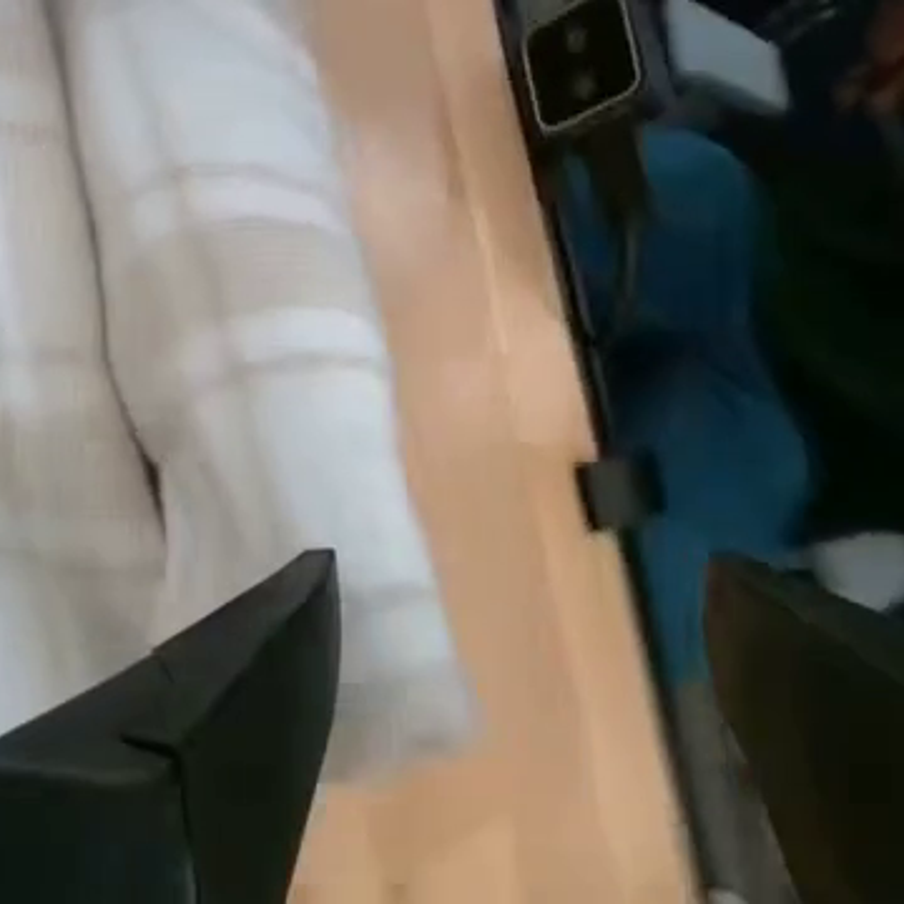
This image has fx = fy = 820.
the cloth @ column 3, row 290 left-right offset from the jaws: 0.10 m left
depth to the cloth @ column 3, row 290: 0.16 m
the cloth @ column 3, row 290 vertical displacement from TCP boresight, wrist camera: 0.03 m up
